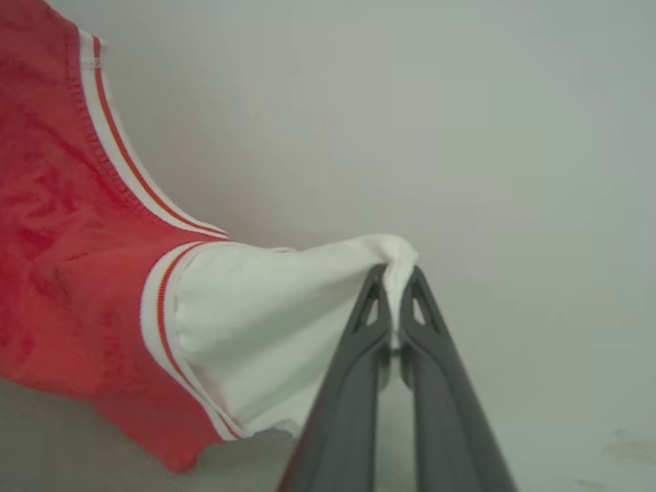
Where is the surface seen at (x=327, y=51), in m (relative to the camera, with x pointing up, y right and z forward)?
(0.150, 0.000, 0.298)

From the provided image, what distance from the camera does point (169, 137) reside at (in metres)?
0.385

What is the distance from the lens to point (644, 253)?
0.275 metres

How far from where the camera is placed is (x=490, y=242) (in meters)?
0.320

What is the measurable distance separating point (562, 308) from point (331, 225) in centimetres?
23.2

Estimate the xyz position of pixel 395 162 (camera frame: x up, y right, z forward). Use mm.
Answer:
(71, 57, 318)

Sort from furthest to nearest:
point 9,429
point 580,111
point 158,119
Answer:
point 158,119
point 9,429
point 580,111

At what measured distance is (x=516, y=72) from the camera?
25.6 centimetres

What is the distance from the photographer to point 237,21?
31.2cm

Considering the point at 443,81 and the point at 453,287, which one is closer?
the point at 443,81

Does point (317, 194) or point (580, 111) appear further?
point (317, 194)

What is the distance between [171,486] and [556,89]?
0.407 meters

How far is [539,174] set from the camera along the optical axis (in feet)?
0.916

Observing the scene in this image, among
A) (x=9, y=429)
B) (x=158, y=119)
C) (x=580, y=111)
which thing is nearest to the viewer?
(x=580, y=111)

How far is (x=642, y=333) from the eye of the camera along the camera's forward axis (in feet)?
1.002

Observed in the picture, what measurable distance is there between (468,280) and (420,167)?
4.68 inches

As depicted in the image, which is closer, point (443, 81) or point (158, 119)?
point (443, 81)

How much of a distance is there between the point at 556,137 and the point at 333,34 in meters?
0.186

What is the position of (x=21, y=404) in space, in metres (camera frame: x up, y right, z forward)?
(-0.115, -0.220, 0.298)

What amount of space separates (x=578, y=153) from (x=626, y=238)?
8.6 centimetres

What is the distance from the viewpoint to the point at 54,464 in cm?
27.7

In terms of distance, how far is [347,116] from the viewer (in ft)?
1.035

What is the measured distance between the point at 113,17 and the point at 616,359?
0.553m
